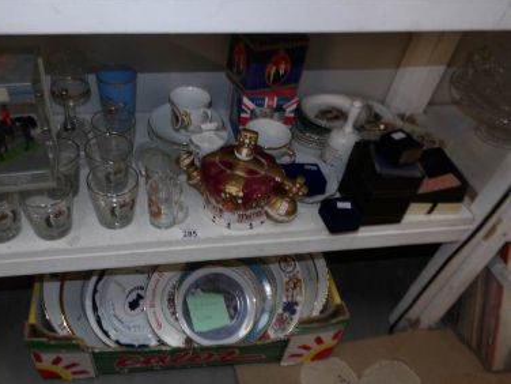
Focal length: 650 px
Would a ruler show the black jewellery box seen at (379,185) as wider than 0.09 meters?

yes

Need the stemmed wine glass seen at (69,94)'s length. (in m)

0.18 meters

dist the commemorative plate seen at (265,298) to the lidded tureen seen at (243,184), in m?

0.37 meters

I need the length of the cardboard box seen at (171,357). (in m)

0.61 meters

How wide is the stemmed wine glass seen at (69,94), for grasping purposes, in m?

0.07 meters

Planning a pinch grasp: is the lidded tureen narrower than the 0.34 meters finger gap?

yes

For this image, determine the depth of the black jewellery box seen at (379,185). (in m)

1.11 meters

